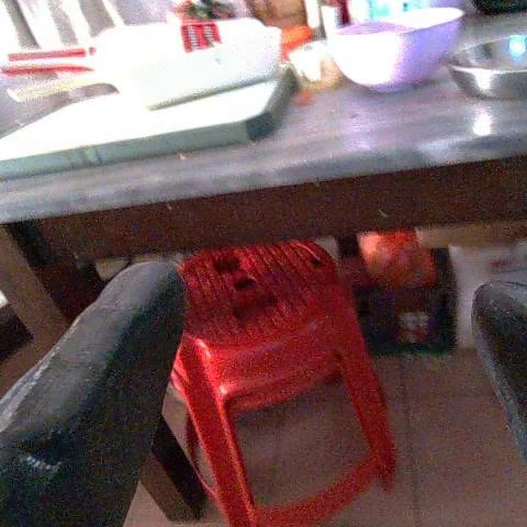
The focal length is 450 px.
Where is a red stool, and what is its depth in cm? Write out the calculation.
Position in the image: (277, 317)
Opposite edges: (184, 407), (370, 361)
Size in the image = √((370 − 184)² + (407 − 361)²) = 192 px
Actual size ≈ 29.2 cm
Distance from the camera = focal length × actual size / size in the image = 450 × 29.2 / 192 = 68.4 cm
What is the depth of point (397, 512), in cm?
83.0
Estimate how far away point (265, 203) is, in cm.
37.6
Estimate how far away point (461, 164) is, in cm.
33.2
